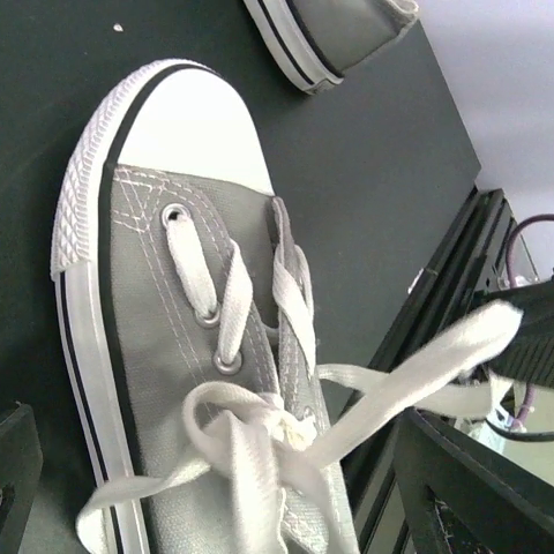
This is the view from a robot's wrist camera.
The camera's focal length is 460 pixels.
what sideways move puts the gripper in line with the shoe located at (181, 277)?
0.5 inches to the left, more or less.
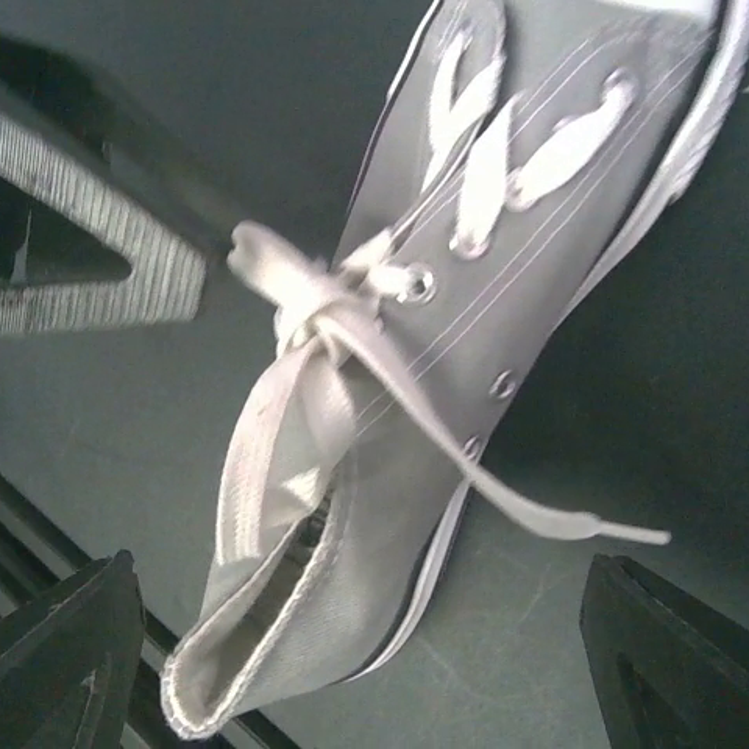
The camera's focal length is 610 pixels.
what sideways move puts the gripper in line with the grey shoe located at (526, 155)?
1.5 inches to the right, more or less.
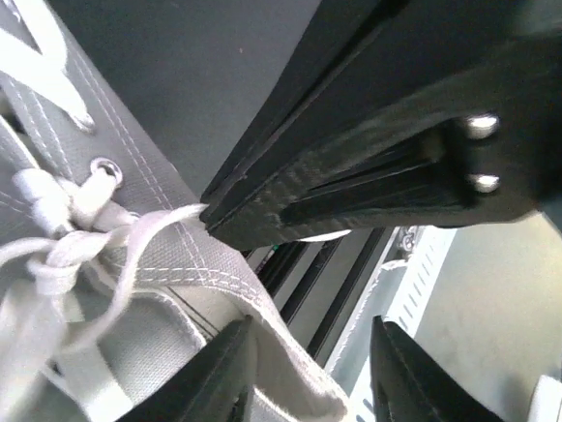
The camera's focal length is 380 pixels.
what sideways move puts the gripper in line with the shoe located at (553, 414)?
9.9 inches to the right, more or less.
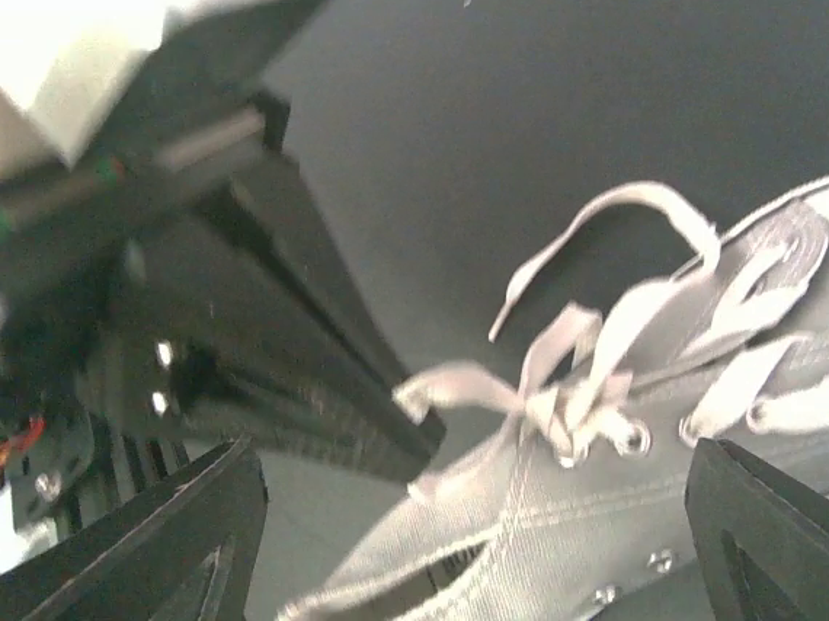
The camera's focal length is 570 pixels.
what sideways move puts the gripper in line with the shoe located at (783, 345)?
3.0 inches to the right, more or less.
